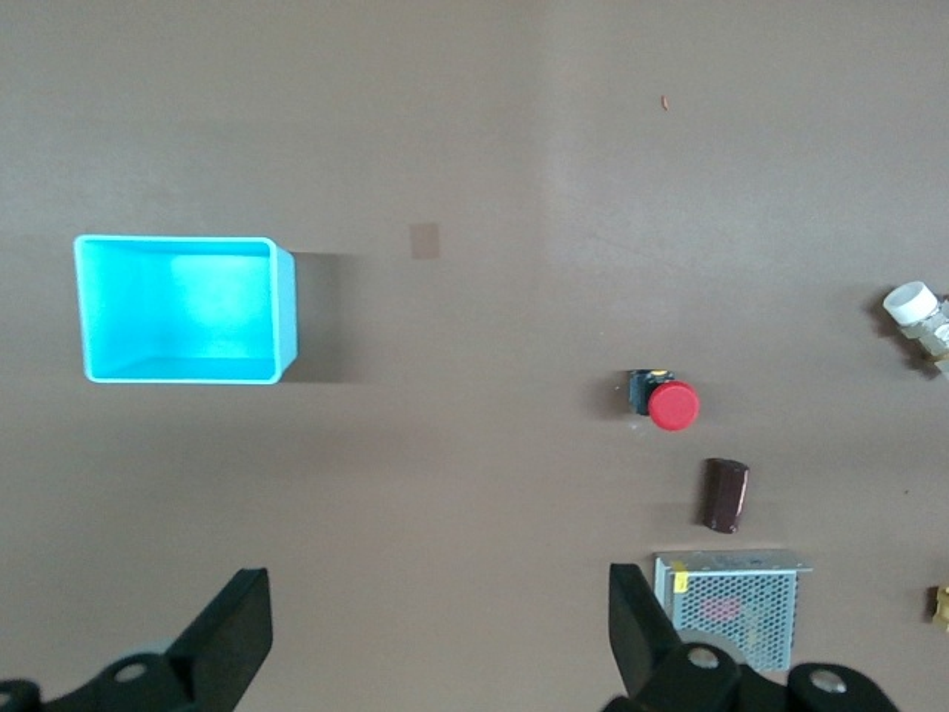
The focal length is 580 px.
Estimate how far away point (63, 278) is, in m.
0.479
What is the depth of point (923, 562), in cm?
54.1
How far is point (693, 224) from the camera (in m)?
0.487
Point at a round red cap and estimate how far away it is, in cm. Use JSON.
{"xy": [673, 401], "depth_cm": 43.0}
